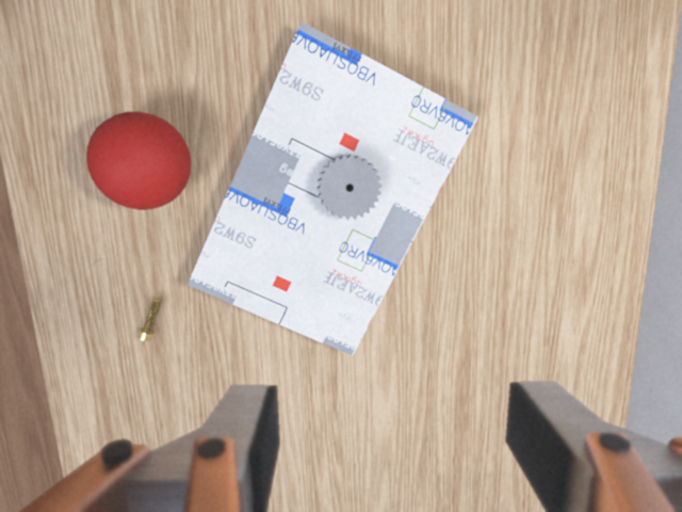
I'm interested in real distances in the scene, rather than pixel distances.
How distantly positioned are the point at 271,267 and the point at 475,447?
27.3 cm

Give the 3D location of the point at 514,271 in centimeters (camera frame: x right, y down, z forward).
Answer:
(15.5, 1.4, 41.0)

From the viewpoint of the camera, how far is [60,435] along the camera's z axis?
0.424 meters

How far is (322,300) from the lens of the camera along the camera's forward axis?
0.377 meters

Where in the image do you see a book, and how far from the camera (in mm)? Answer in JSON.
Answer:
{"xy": [282, 212], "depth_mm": 358}

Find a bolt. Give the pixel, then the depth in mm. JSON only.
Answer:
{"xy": [149, 321], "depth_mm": 393}

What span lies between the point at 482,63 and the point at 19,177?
15.14 inches

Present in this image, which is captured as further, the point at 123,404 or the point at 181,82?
the point at 123,404

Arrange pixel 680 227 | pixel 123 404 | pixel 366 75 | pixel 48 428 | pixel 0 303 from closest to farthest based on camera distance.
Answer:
pixel 366 75 < pixel 123 404 < pixel 680 227 < pixel 0 303 < pixel 48 428

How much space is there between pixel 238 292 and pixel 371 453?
212 millimetres

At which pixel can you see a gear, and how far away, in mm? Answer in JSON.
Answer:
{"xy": [359, 191], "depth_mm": 337}

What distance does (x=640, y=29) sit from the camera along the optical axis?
36.9 cm

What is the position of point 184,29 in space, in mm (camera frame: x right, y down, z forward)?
(-120, -174, 351)

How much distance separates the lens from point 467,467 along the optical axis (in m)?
0.455

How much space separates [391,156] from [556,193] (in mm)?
156

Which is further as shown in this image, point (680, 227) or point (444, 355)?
point (680, 227)

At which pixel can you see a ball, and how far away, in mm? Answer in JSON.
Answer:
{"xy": [139, 160], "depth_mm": 305}

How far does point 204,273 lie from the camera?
14.42 inches

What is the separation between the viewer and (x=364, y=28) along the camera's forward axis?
35.8 centimetres

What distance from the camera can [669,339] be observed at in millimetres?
686

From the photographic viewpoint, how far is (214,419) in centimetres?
8.6
